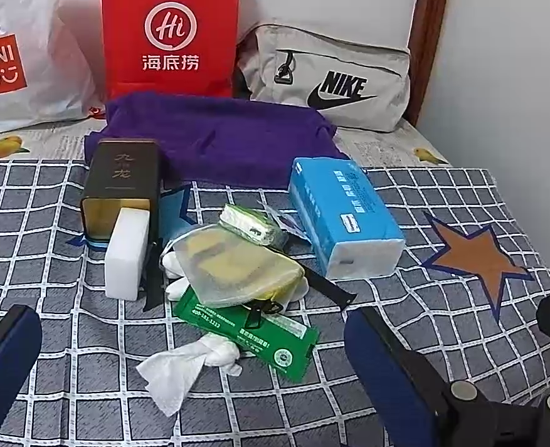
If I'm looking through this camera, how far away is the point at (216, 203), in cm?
46.7 cm
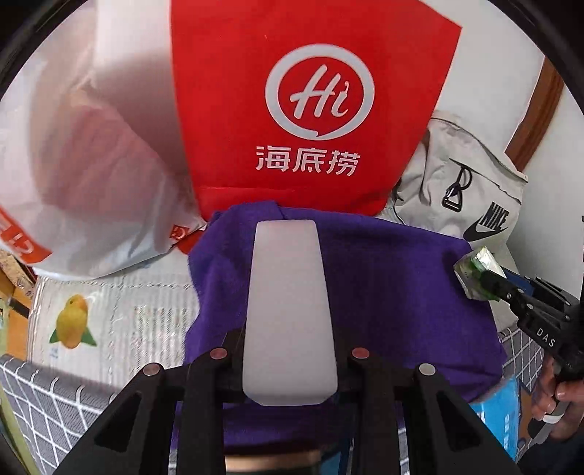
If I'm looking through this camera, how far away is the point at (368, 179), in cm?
21.5 cm
